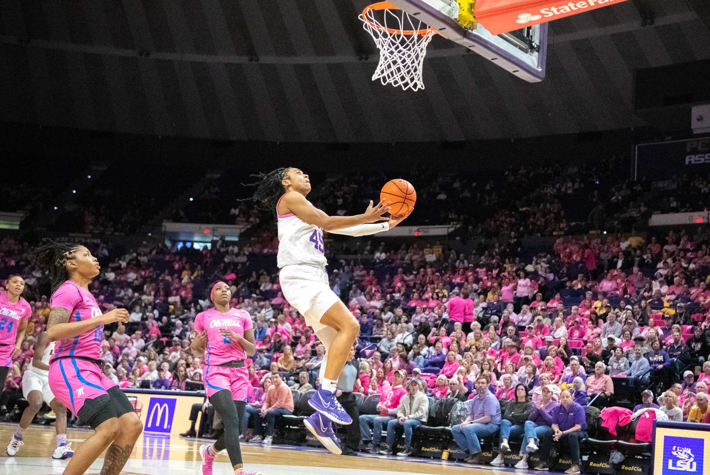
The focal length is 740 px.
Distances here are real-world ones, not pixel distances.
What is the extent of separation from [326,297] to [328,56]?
1976 cm

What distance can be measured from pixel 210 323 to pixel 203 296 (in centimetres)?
1489

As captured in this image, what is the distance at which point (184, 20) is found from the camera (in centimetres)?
2339

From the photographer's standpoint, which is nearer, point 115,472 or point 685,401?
point 115,472

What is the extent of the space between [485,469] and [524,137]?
57.2 ft

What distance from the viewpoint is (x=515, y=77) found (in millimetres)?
23370

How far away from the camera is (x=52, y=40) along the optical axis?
24.7m

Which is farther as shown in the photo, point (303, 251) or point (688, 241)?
point (688, 241)

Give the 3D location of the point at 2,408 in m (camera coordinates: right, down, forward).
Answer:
(-7.10, 3.45, 14.96)

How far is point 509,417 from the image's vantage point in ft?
35.7

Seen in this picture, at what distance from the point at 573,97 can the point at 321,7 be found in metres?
8.43

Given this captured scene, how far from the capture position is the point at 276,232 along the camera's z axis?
25.6 meters

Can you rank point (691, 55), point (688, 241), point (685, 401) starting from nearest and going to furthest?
point (685, 401) → point (688, 241) → point (691, 55)

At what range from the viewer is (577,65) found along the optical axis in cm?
2243

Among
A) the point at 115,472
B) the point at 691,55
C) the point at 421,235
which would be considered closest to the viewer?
the point at 115,472

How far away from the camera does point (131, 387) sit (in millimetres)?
14945

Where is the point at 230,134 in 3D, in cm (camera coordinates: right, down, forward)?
(-473, -391, 2826)

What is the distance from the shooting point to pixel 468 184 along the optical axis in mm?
25507

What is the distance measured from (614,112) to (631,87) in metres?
1.31

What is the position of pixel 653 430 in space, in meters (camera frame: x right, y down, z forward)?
(3.85, 2.49, 9.59)

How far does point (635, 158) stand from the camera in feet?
72.9

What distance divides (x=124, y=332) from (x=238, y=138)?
11310mm

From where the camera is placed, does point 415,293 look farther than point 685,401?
Yes
